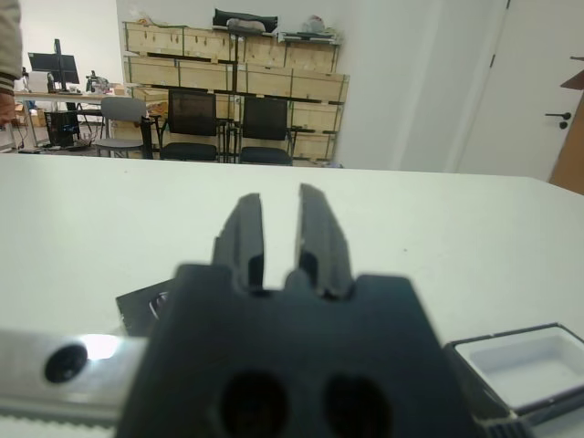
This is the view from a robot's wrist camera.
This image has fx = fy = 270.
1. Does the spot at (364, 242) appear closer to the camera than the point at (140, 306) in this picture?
no
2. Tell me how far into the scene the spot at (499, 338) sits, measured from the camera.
The camera is 0.187 m from the spot at (499, 338).
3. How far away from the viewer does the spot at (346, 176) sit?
Estimated at 0.627 m.
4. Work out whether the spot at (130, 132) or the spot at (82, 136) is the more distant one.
It would be the spot at (82, 136).
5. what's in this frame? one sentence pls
A blurry dark two-fingered gripper reaches over a white table with a dark flat item and a black-rimmed white tray on it, with chairs, stacked wooden crates and a desk with a monitor in the background.
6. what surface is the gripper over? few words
a white tabletop
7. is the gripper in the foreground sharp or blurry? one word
Blurry
